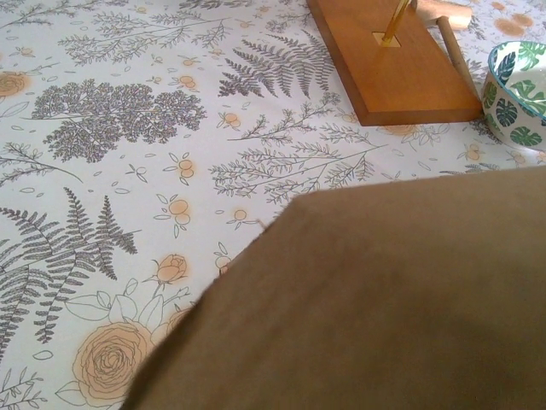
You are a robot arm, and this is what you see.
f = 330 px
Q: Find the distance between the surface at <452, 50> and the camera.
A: 36.3 cm
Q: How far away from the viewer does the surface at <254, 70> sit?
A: 31.8 cm
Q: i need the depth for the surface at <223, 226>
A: 22.8 cm
